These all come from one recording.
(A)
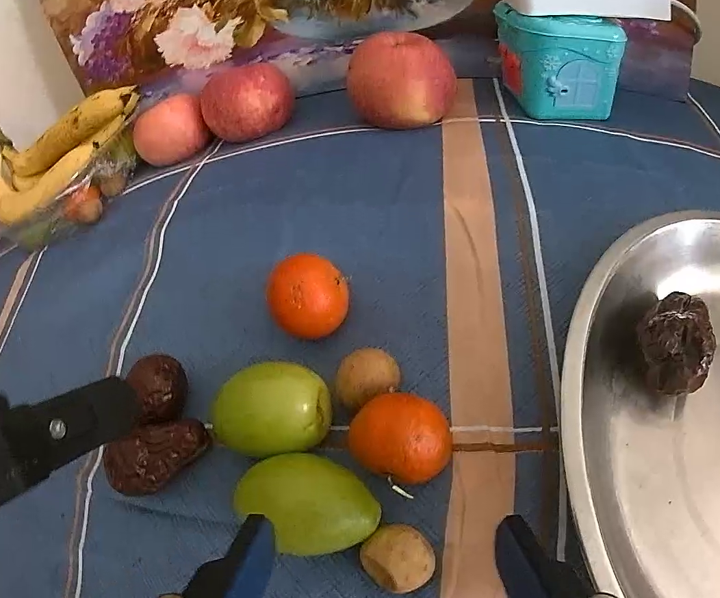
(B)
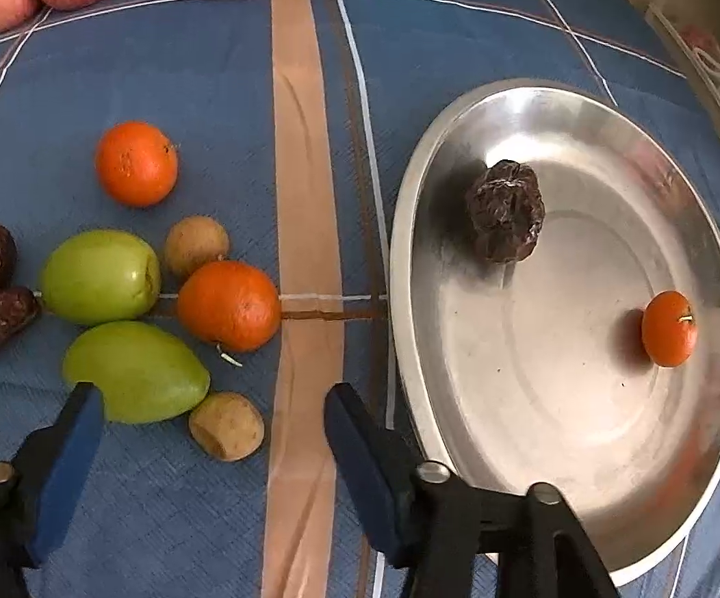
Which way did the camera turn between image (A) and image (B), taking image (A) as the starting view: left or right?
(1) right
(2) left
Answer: 1
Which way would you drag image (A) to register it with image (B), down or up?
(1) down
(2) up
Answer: 2
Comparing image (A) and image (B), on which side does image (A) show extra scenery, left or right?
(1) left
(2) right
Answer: 1
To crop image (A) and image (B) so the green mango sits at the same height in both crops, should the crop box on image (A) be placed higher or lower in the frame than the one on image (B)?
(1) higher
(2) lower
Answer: 2
